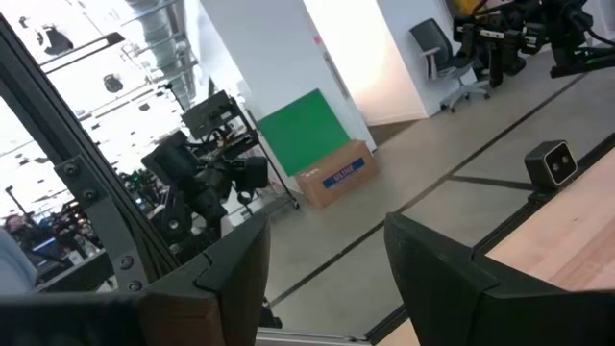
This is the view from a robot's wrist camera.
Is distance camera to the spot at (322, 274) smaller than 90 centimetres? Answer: No
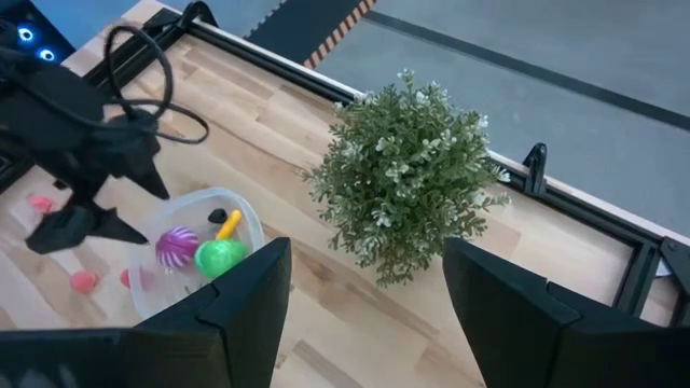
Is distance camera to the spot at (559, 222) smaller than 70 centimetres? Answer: Yes
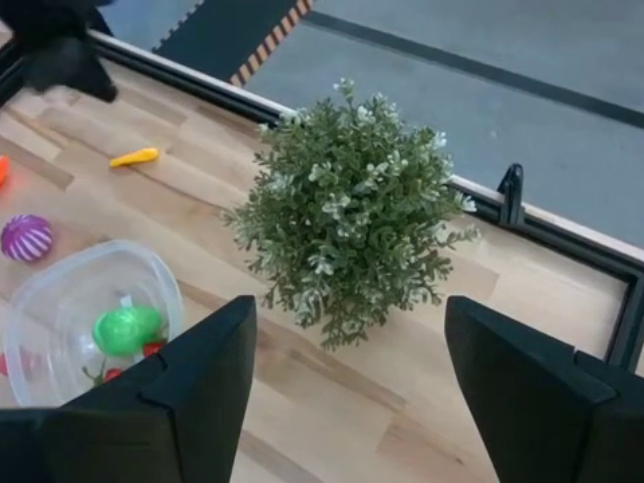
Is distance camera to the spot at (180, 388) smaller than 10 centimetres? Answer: Yes
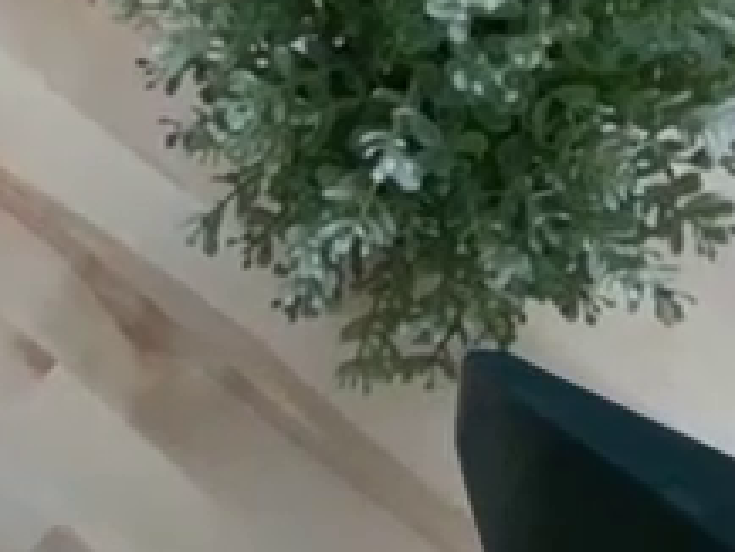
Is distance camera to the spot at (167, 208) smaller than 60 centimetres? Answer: Yes
